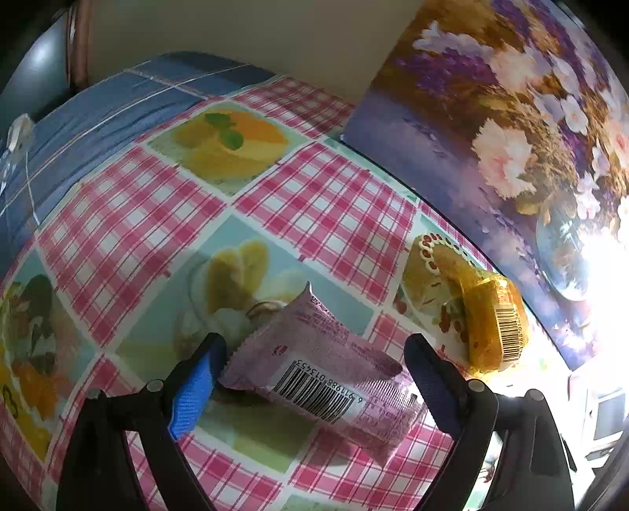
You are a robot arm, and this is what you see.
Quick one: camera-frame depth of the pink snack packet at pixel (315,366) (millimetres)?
Roughly 93 mm.
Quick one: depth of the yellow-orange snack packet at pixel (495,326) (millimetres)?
Roughly 134 mm.
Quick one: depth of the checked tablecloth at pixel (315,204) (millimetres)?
Roughly 177 mm.
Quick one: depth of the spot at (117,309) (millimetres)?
Roughly 102 mm.
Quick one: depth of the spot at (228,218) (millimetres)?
Roughly 149 mm.
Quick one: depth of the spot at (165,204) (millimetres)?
Roughly 139 mm.
